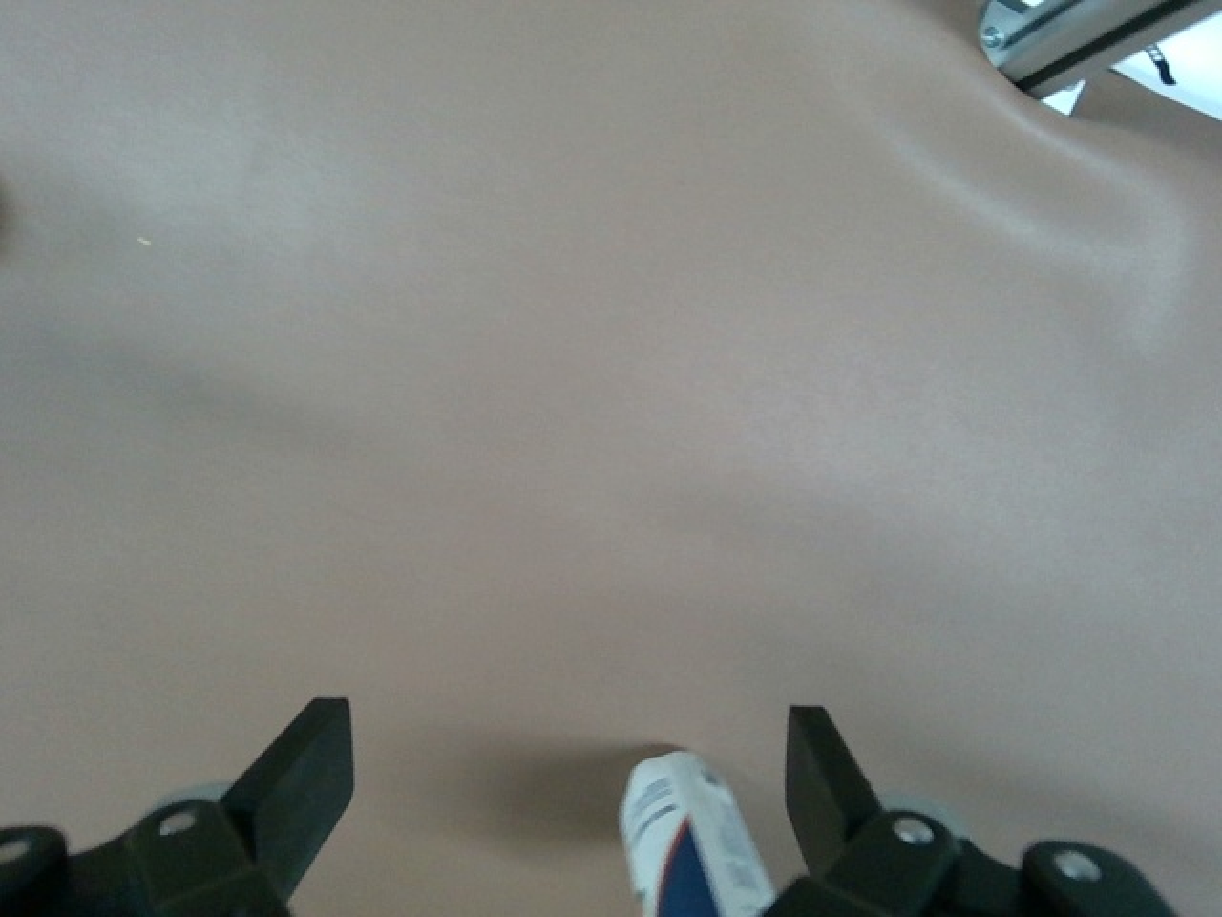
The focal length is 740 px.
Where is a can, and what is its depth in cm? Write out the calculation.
Position in the image: (694, 858)
Edge pixels: (629, 865), (743, 822)
Apparent span = √((743 − 629)² + (865 − 822)²) = 122 px
Physical span ≈ 7.2 cm
Distance = focal length × physical span ÷ apparent span = 740 × 7.2 ÷ 122 = 43.7 cm
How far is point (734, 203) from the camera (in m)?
0.463
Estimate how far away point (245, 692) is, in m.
0.476
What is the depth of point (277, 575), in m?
0.467
